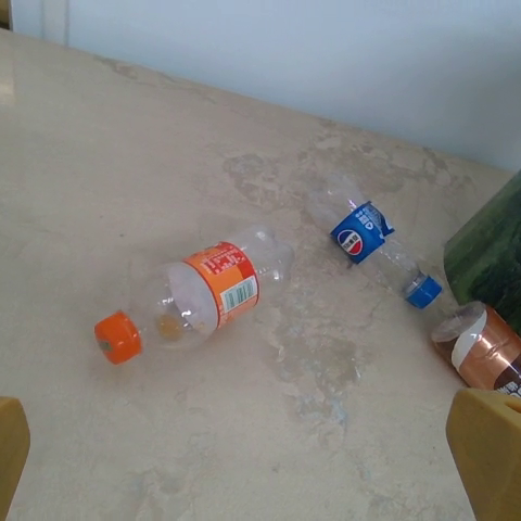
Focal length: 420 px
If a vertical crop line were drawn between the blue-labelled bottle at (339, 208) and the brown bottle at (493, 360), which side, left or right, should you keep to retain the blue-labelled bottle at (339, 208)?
Left
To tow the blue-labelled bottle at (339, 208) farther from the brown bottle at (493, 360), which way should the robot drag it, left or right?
Left
